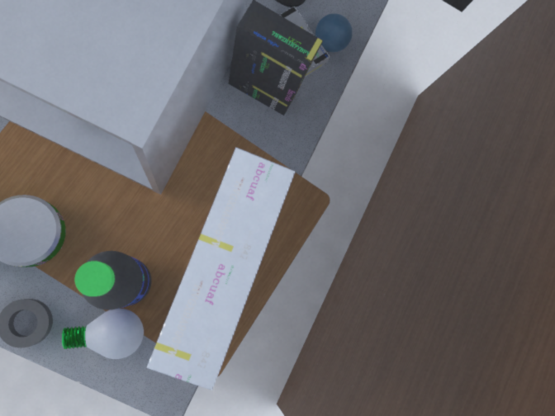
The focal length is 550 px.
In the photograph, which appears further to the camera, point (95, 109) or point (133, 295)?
point (133, 295)

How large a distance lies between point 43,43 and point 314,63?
1.216 ft

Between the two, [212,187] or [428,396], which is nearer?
[428,396]

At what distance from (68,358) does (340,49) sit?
53.4cm

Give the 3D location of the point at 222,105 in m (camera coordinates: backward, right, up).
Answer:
(-0.758, -0.074, 0.140)

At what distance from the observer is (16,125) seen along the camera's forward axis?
716mm

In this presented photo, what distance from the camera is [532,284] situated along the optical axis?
568 mm

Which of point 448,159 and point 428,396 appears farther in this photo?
point 448,159

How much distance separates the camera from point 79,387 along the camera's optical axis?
1.341 metres

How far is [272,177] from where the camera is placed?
0.464 meters

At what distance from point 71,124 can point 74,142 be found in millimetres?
24

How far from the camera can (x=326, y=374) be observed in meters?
1.110

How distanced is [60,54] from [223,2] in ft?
0.500

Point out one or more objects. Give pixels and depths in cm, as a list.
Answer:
- box (221, 271): 44.8 cm
- bulb (107, 334): 64.0 cm
- bottle (113, 280): 49.4 cm

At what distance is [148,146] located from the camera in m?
0.507

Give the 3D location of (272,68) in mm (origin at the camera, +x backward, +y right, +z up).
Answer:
(-645, -6, 163)

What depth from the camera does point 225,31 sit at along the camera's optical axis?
60.9cm

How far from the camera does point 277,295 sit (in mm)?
1437
